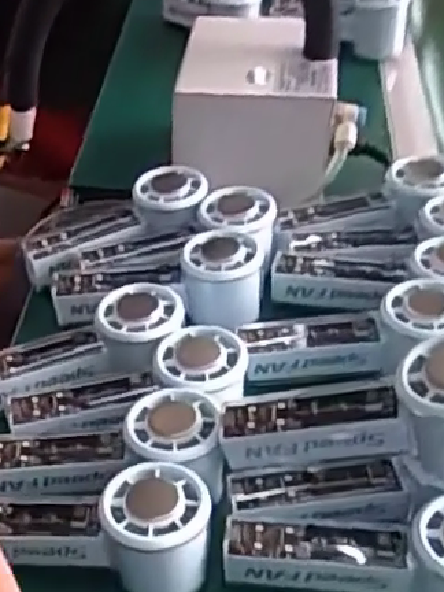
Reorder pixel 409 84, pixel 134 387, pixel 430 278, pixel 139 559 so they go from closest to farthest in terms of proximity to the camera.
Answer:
pixel 139 559 < pixel 134 387 < pixel 430 278 < pixel 409 84

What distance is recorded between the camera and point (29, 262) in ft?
2.121

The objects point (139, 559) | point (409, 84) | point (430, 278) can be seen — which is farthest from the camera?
point (409, 84)

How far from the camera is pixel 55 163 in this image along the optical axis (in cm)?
152.0

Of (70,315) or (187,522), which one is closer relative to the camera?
(187,522)

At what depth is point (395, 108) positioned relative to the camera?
1.057 metres

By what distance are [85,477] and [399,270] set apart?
0.266 m

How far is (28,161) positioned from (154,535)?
3.894ft

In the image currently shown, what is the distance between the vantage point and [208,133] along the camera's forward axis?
2.381ft

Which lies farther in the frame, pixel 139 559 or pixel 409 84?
pixel 409 84

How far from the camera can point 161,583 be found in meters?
0.423

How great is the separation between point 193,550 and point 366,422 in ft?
0.360

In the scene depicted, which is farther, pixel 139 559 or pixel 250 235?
pixel 250 235

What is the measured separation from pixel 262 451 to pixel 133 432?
74 mm

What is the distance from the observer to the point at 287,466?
18.19 inches

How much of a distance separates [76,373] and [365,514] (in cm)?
20.3

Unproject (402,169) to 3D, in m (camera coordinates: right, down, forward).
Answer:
(0.136, -0.093, 0.698)

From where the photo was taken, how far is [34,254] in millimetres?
645

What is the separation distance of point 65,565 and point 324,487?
15.0 cm

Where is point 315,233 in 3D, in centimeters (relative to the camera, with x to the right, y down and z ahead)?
(7.0, -4.4, 67.6)

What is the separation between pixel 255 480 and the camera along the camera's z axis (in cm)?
46.8

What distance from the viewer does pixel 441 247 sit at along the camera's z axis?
0.624 m

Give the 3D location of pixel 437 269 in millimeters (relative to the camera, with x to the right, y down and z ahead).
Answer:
(143, -14, 601)
